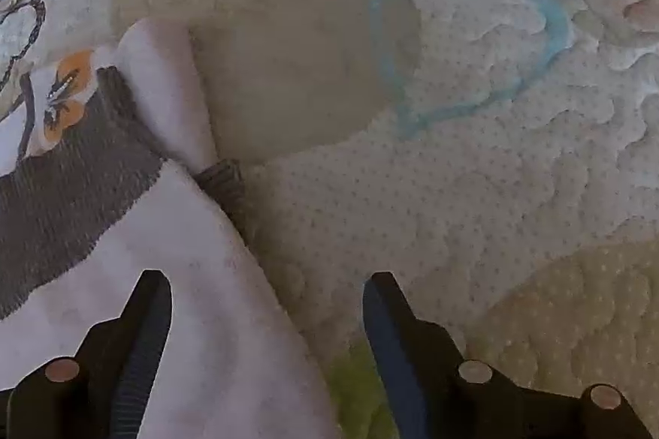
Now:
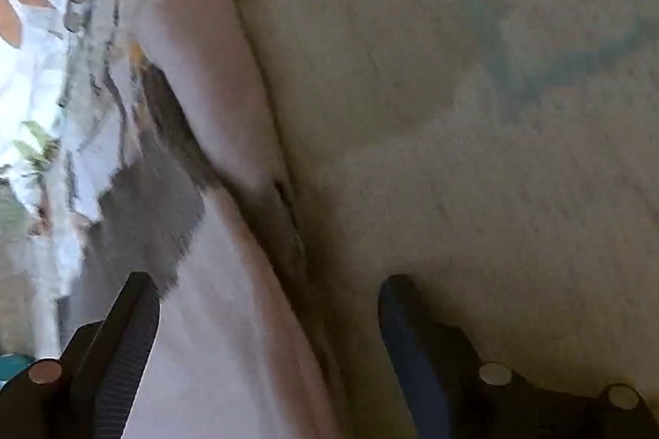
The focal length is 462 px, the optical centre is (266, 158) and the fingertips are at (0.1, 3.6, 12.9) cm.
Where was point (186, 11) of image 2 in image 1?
[165, 36]
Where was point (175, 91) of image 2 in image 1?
[134, 90]
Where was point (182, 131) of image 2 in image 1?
[135, 120]
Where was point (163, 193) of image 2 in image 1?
[88, 174]
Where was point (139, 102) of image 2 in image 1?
[58, 105]
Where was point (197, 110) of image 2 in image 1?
[159, 108]
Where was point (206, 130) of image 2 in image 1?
[166, 121]
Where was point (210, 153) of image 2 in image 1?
[166, 139]
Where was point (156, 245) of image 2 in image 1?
[69, 222]
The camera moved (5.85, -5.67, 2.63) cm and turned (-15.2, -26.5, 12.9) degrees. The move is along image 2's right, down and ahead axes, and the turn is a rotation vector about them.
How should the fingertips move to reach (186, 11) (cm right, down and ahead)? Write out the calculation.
Same point in image 1: (165, 36)
Lens distortion: small
Corrected for the turn = (165, 36) rotated by (15.2, 26.5, -12.9) degrees = (340, -104)
Shift in x = 340 - 186 = 154 px
Pixels from centre = 340 - 266 = 74 px
Depth = (focal length * move right - pixels from centre * move ahead) / shift = (462 * 5.85 - 74 * 2.63) / 154 = (2702.7 - 194.62) / 154 = 2508.08 / 154 = 16.3 cm
Right of the camera: about -2.9 cm
Down from the camera: about -5.4 cm
Offset = (right, down, depth) - fingertips = (-2.9, -5.4, 16.3) - (0.1, 3.6, 12.9) = (-3.0, -9.0, 3.4) cm
Is that point where the fingertips would close? no
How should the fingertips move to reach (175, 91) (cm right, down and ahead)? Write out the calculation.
Same point in image 1: (134, 90)
Lens distortion: small
Corrected for the turn = (134, 90) rotated by (15.2, 26.5, -12.9) degrees = (323, -32)
Shift in x = 323 - 175 = 148 px
Pixels from centre = 323 - 266 = 57 px
Depth = (focal length * move right - pixels from centre * move ahead) / shift = (462 * 5.85 - 57 * 2.63) / 148 = (2702.7 - 149.91) / 148 = 2552.79 / 148 = 17.2 cm
Right of the camera = (x - centre x) * depth / focal length = (175 - 266) * 17.2 / 462 = -3.4 cm
Down from the camera = (y - centre y) * depth / focal length = (91 - 158) * 17.2 / 462 = -2.5 cm
Offset = (right, down, depth) - fingertips = (-3.4, -2.5, 17.2) - (0.1, 3.6, 12.9) = (-3.5, -6.1, 4.3) cm
Is that point where the fingertips would close? no
